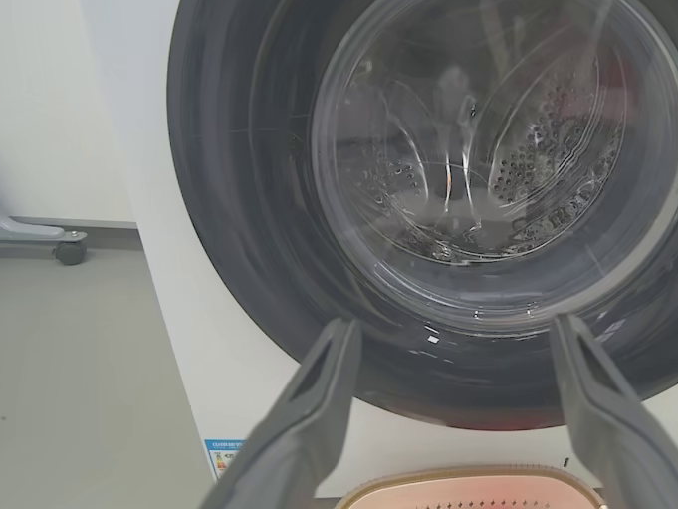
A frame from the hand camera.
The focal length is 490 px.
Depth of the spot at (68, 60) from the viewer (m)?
0.878 m.
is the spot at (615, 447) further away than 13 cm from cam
No.
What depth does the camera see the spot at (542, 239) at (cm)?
42.1 cm.
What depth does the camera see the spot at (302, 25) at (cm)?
33.4 cm.
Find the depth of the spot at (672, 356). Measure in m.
0.357 m.
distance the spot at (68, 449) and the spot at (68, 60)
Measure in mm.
598 mm.
